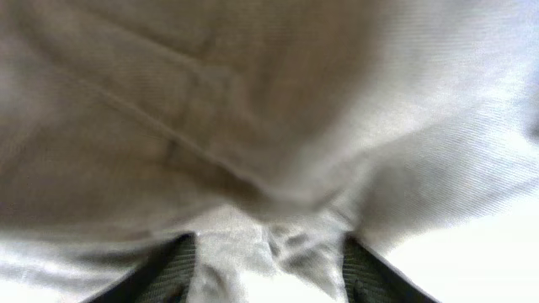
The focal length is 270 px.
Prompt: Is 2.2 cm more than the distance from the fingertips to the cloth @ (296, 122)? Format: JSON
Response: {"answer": false}

